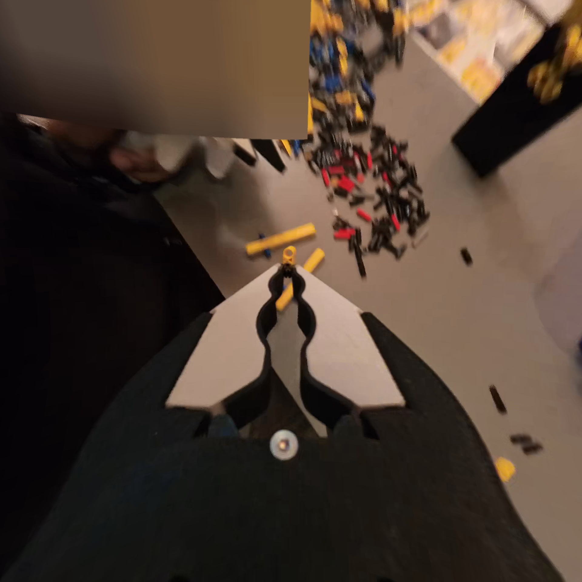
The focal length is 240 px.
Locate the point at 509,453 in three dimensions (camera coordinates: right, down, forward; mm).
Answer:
(198, 147, 221)

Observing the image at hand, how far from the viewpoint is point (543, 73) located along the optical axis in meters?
0.174

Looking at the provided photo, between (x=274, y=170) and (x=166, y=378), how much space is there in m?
0.239

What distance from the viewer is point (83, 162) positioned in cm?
21.3

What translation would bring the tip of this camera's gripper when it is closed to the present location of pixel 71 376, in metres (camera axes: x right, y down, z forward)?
(-0.154, 0.075, 0.020)

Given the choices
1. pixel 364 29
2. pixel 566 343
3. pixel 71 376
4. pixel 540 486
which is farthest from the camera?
pixel 364 29

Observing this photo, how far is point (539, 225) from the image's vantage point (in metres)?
0.255

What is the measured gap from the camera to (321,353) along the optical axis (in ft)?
0.259

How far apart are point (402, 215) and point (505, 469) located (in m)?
0.247

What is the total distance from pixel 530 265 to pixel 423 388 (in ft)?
0.915

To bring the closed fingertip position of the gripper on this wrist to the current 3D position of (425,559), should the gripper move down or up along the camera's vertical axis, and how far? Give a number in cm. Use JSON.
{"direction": "down", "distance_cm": 5.7}

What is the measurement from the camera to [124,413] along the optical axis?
0.062 meters

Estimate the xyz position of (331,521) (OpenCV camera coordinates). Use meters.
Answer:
(0.007, 0.040, 0.042)

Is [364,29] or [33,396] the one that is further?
[364,29]

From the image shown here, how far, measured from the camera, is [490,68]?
278mm

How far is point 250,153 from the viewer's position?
142 mm

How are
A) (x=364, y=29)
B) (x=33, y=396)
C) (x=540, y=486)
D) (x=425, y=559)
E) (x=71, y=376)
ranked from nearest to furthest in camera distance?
(x=425, y=559) < (x=33, y=396) < (x=71, y=376) < (x=540, y=486) < (x=364, y=29)

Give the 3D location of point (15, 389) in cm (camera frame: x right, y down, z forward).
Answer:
(-16.0, 5.7, 14.2)

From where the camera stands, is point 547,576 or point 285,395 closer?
point 547,576

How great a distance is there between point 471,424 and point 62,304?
0.807 feet

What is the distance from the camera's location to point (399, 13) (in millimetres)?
269

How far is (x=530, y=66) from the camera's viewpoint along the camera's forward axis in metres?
0.183

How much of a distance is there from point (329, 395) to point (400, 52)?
1.218ft

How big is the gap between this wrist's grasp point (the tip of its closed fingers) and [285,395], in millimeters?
152

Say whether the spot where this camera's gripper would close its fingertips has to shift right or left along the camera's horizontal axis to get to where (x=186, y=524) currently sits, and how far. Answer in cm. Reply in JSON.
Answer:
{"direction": "left", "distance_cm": 1.8}

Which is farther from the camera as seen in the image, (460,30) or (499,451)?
(460,30)

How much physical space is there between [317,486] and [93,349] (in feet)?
0.706
